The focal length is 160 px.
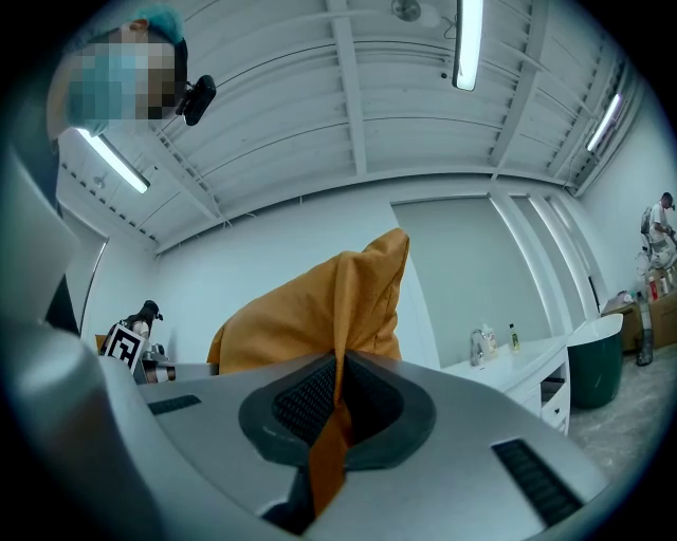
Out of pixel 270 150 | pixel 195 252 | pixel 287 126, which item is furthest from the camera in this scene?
pixel 195 252

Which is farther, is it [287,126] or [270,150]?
[270,150]

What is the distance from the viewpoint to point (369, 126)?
4.059ft

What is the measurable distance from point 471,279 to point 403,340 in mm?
912

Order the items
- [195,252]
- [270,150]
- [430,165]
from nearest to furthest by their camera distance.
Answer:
[270,150], [430,165], [195,252]

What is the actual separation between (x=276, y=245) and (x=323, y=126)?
1.28m

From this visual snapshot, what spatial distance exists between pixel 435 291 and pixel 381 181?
4.565ft

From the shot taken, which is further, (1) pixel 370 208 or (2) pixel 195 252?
(2) pixel 195 252

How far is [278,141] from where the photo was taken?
126.1cm

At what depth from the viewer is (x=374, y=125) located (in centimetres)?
122.8

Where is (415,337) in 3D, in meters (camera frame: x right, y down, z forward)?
(0.533, 0.477, 1.041)

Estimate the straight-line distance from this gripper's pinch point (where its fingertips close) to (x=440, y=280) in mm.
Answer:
1503

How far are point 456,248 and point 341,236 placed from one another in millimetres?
1182

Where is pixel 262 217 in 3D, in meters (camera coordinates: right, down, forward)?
(-0.970, -0.675, 1.813)

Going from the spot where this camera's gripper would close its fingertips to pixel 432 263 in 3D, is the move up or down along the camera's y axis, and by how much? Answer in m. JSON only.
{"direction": "up", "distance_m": 0.126}

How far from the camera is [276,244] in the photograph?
1.59 meters

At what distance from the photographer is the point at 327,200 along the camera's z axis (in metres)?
1.74

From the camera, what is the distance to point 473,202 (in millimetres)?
1643

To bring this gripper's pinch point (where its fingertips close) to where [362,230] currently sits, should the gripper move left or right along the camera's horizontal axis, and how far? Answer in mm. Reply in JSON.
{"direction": "right", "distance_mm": 210}

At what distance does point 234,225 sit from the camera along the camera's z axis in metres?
1.87

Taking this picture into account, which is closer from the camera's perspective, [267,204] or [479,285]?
[479,285]

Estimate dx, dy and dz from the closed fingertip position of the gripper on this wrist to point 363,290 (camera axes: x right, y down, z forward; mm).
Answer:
(24, -39, 12)

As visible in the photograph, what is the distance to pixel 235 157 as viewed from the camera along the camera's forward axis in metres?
1.30

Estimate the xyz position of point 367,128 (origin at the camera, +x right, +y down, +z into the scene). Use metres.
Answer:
(0.262, -1.416, 1.255)

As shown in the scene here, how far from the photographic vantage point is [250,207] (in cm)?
171.8

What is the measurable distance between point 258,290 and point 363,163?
161.8 cm

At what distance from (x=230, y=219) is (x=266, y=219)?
0.56 metres
